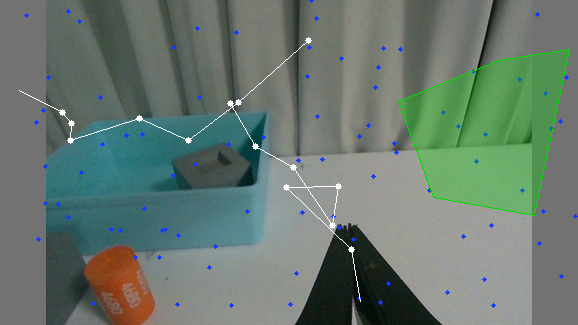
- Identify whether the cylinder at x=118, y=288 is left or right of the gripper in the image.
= left
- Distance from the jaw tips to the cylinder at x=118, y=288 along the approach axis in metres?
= 0.143
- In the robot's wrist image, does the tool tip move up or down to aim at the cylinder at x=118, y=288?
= down
